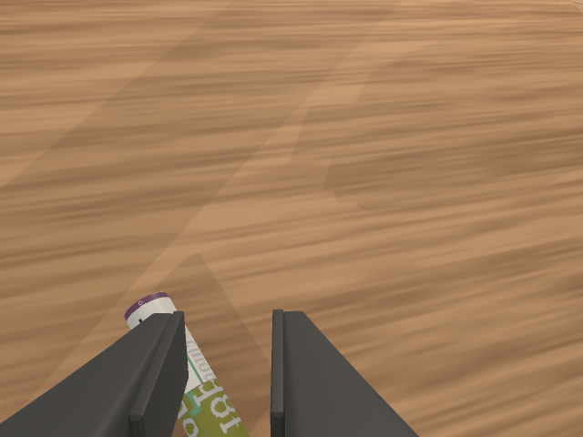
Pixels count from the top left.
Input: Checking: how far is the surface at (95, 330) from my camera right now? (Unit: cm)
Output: The surface at (95, 330) sits about 15.3 centimetres away.
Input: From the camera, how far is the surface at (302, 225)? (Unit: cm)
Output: That's 18.9 centimetres.
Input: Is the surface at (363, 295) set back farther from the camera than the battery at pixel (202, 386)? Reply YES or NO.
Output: YES
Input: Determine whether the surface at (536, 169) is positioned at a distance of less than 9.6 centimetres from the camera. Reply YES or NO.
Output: NO
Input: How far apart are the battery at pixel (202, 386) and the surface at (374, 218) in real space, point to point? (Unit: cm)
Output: I'd say 9.5 centimetres.
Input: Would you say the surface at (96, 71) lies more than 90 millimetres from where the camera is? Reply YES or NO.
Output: YES
